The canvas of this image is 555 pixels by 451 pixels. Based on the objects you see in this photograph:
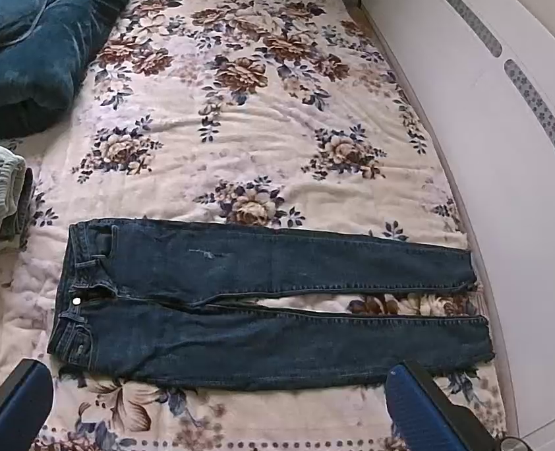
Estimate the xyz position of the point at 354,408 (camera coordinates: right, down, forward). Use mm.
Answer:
(132, 292, 587)

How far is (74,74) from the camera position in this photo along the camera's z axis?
941 mm

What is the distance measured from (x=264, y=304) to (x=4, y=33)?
101.7 centimetres

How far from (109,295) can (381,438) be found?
52.9 cm

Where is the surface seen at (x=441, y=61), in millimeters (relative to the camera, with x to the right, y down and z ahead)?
(472, -452, 985)

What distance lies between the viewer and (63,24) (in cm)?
94.1

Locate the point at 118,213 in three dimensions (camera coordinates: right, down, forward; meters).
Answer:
(-0.332, -0.025, 0.787)

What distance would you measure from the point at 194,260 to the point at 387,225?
1.318ft

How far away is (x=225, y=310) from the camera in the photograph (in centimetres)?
67.4

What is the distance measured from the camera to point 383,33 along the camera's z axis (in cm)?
130.9

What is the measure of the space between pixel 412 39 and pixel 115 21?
1008 mm

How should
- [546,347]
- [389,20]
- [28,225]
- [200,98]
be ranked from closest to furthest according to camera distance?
[546,347], [28,225], [200,98], [389,20]

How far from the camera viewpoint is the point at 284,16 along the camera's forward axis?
49.81 inches

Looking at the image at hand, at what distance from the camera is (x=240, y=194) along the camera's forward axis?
2.740 feet

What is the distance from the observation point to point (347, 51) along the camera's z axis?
3.866 ft

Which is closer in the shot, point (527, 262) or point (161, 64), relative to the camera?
point (527, 262)

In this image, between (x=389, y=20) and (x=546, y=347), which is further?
(x=389, y=20)

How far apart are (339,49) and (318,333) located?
36.20 inches

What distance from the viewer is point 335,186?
86.6 centimetres

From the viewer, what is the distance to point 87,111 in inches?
37.55

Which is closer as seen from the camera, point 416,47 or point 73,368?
point 73,368

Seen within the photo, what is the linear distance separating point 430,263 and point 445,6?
2.431 ft

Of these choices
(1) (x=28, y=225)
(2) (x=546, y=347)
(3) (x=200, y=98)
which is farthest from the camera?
(3) (x=200, y=98)
